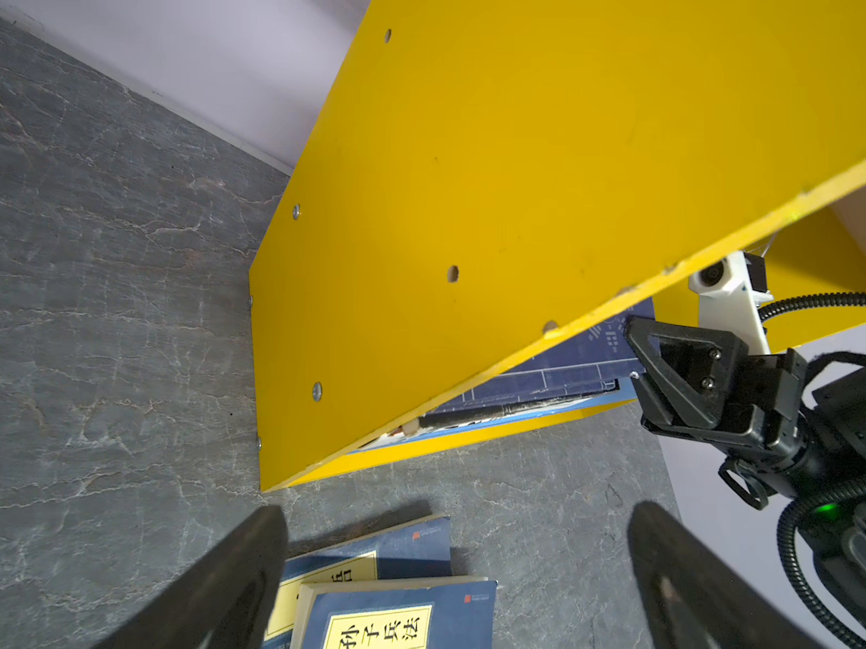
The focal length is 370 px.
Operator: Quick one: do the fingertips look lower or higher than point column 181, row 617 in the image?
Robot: Higher.
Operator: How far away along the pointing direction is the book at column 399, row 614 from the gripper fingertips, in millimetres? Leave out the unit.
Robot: 102
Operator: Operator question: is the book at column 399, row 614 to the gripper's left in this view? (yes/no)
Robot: Yes.
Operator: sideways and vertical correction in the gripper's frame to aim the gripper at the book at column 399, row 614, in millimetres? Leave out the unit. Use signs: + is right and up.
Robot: [-40, -242]
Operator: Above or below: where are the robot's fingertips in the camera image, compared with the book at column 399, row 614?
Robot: Above.
